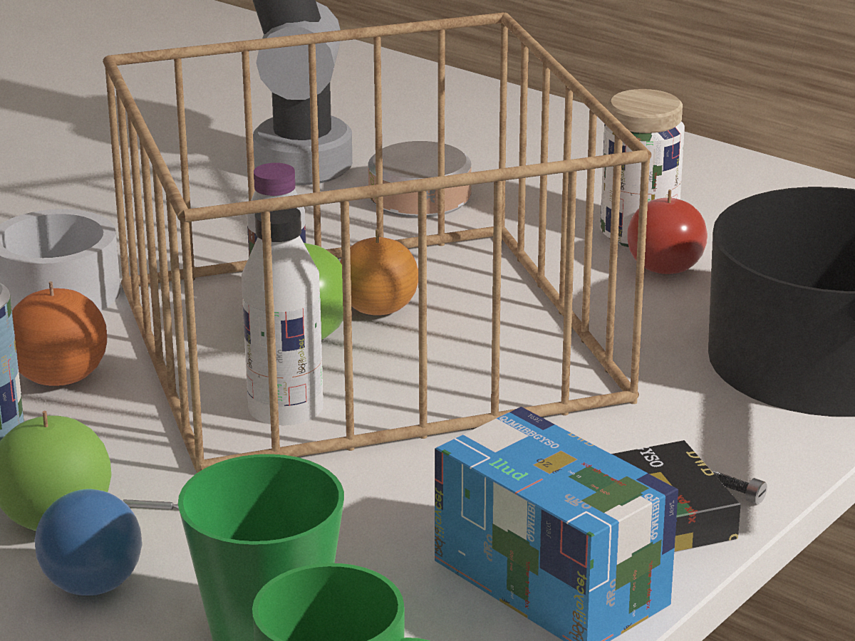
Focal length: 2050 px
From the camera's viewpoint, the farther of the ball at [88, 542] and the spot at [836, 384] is the spot at [836, 384].
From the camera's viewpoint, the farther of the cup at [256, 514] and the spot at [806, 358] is the spot at [806, 358].
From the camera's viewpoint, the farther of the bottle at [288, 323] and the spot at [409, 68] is the spot at [409, 68].
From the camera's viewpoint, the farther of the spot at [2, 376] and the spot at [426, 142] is the spot at [426, 142].
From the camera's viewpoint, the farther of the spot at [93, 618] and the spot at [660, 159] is the spot at [660, 159].
